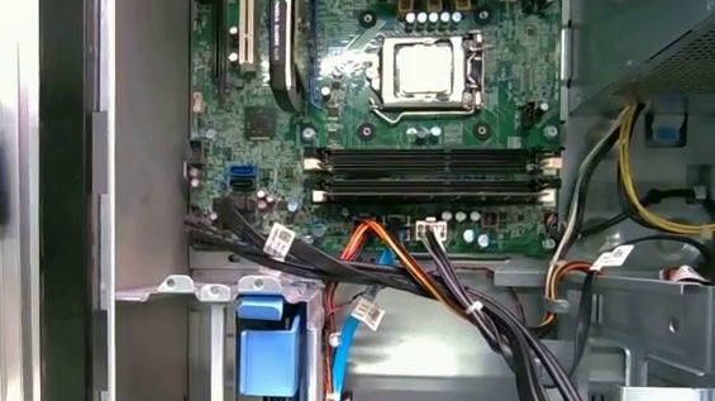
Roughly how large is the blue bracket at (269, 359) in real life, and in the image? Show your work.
True span ≈ 4.0 cm
Opposite edges: (269, 296), (269, 396)
Span in pixels = 396 − 296 = 100 px
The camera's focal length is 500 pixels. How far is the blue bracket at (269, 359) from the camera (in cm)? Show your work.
Distance = focal length × true span ÷ span in pixels = 500 × 4.0 ÷ 100 = 20.0 cm
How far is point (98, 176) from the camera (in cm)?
19.0
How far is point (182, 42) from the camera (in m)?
0.331
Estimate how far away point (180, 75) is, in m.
0.328
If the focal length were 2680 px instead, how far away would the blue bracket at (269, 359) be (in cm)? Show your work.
Distance = focal length × true span ÷ span in pixels = 2680 × 4.0 ÷ 100 = 107.2 cm
